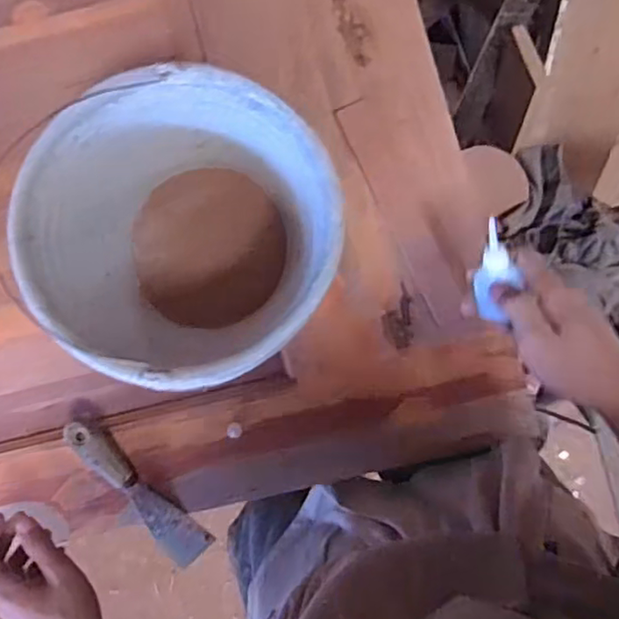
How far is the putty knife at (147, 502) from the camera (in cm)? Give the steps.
Edges: (68, 422), (200, 556)
True size parallel to the image plane ~ 18.3 cm
Apparent size = sqrt((200 - 68)**2 + (556 - 422)**2) = 188 px
Focal length ~ 610 px
Distance from the camera = focal length * true size / apparent size = 610 * 18.3 / 188 = 59.4 cm
